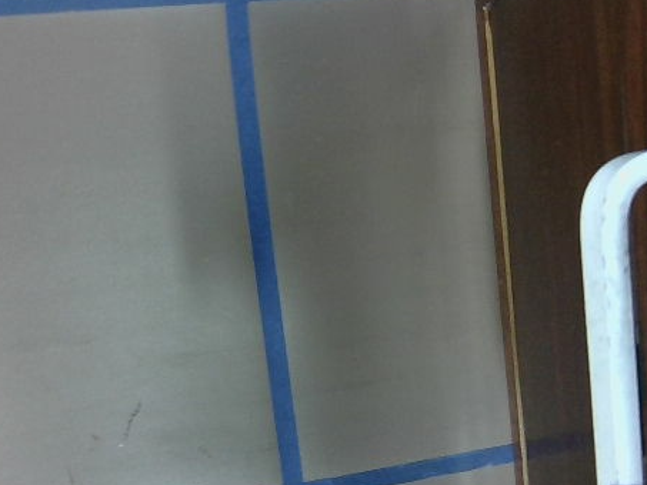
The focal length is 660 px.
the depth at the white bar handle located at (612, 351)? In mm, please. 178
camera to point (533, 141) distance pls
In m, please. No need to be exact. 0.28
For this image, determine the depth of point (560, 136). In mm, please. 261
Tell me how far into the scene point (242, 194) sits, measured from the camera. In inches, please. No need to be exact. 12
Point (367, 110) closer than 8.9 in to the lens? No
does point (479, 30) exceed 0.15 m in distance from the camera Yes
